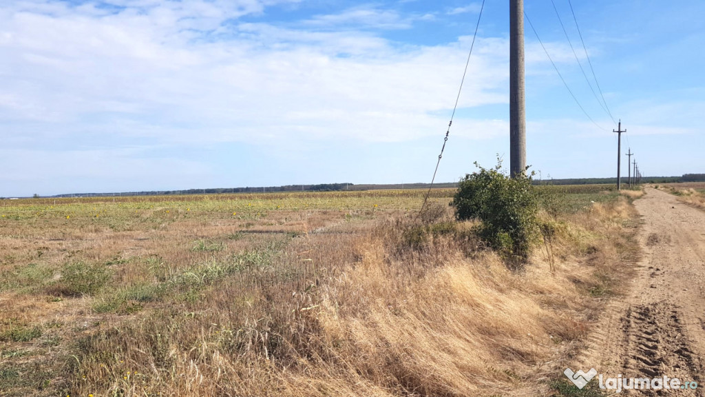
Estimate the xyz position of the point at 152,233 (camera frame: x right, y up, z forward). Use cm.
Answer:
(-986, -171, 2214)

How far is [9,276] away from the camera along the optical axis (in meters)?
11.4

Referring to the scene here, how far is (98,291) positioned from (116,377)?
19.0 feet

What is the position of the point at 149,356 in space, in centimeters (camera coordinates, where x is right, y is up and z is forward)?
(-218, -170, 483)

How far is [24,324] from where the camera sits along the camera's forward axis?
7.23 meters

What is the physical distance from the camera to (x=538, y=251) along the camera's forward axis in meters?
11.2

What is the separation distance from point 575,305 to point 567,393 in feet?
12.1

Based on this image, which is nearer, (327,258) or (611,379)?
(611,379)

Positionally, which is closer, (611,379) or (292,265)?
(611,379)

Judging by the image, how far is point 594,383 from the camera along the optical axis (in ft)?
15.7

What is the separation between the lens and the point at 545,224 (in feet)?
43.2

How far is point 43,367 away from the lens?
5.47m

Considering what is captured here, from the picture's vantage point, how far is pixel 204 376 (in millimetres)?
4453

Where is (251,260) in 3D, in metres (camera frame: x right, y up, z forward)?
(-2.43, -1.50, 10.80)

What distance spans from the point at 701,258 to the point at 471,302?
9.00m

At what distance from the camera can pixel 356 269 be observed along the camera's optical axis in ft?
24.9

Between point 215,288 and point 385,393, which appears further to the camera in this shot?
point 215,288

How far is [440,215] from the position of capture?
15.5m

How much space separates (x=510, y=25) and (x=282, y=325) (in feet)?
39.3

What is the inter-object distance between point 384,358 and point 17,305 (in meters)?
7.47

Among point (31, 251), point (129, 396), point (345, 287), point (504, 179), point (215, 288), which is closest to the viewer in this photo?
point (129, 396)

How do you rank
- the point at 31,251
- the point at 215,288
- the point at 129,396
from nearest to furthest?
the point at 129,396 < the point at 215,288 < the point at 31,251

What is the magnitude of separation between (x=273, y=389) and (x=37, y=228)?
27412 mm
